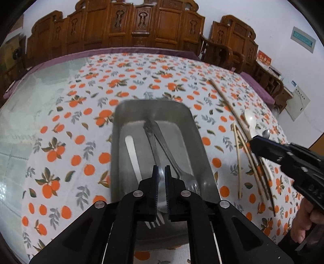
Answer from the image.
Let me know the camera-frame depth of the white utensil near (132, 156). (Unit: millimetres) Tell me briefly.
190 mm from the camera.
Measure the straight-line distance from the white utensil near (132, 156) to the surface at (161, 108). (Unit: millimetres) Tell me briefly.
Best guess: 99 mm.
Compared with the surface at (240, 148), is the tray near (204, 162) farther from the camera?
no
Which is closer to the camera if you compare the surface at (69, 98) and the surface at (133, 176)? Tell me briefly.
Going with the surface at (133, 176).
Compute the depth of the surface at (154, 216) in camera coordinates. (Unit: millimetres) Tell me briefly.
Estimated at 66 mm.
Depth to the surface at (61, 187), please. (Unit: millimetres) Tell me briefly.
Approximately 140 mm.
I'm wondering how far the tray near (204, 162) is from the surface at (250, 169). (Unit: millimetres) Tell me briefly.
Around 152 mm.
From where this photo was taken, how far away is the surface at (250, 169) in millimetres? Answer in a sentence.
The depth is 218 mm.
